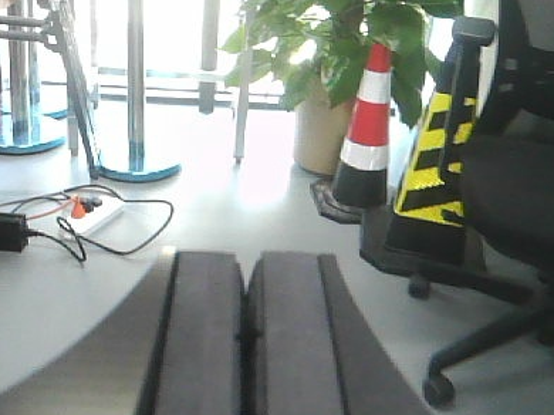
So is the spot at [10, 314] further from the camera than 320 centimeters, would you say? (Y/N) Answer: N
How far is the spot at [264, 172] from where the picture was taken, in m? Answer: It's roughly 2.461 meters from the lens.
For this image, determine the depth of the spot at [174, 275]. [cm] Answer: 10.5 centimeters or so.
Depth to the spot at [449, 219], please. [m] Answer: About 1.869 meters from the camera.
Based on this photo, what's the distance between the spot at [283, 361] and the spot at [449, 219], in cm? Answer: Around 183.7 centimeters, point to point.
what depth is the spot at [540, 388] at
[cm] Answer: The camera is 154.6 centimeters from the spot at [540, 388].
